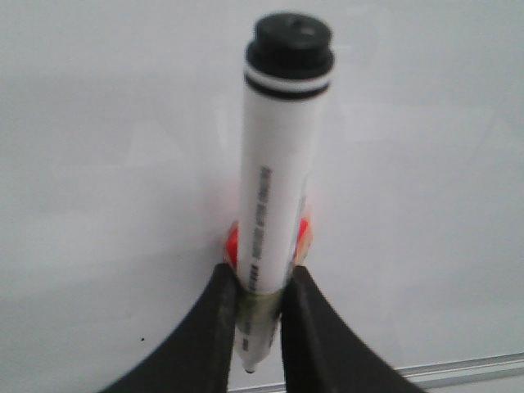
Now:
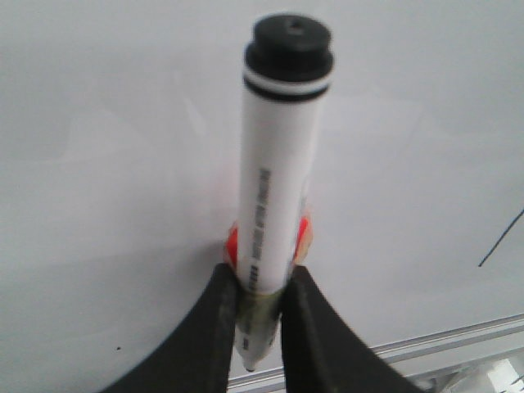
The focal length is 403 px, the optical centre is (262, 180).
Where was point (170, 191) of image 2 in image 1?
[188, 168]
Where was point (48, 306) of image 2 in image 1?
[72, 289]
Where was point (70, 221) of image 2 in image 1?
[88, 196]
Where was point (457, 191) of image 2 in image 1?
out of view
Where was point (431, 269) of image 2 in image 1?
[498, 282]
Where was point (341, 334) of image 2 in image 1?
on the gripper
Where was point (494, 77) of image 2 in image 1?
out of view
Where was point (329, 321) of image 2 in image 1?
on the gripper
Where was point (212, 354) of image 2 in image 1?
on the gripper
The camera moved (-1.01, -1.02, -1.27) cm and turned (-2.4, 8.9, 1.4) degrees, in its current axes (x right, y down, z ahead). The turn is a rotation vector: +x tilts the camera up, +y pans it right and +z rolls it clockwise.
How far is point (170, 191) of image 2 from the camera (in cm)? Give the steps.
In image 1: (188, 168)
Lens distortion: small
With the camera's turn undone = (188, 168) rotated by (2.4, -8.9, -1.4) degrees = (120, 153)
Parallax in x = 120 − 170 = -50 px
Pixels from centre = 120 − 262 = -142 px
Depth = (focal length × move right − pixels from centre × move ahead) / parallax = (403 × (-1.01) − (-142) × (-1.27)) / (-50) = (-407.03 − 180.34) / (-50) = -587.37 / (-50) = 11.7 cm
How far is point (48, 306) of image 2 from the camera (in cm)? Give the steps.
In image 1: (72, 289)
Lens distortion: small
With the camera's turn undone = (72, 289) rotated by (2.4, -8.9, -1.4) degrees = (-6, 286)
Parallax in x = -6 − 48 = -54 px
Pixels from centre = -6 − 262 = -268 px
Depth = (focal length × move right − pixels from centre × move ahead) / parallax = (403 × (-1.01) − (-268) × (-1.27)) / (-54) = (-407.03 − 340.36) / (-54) = -747.39 / (-54) = 13.8 cm
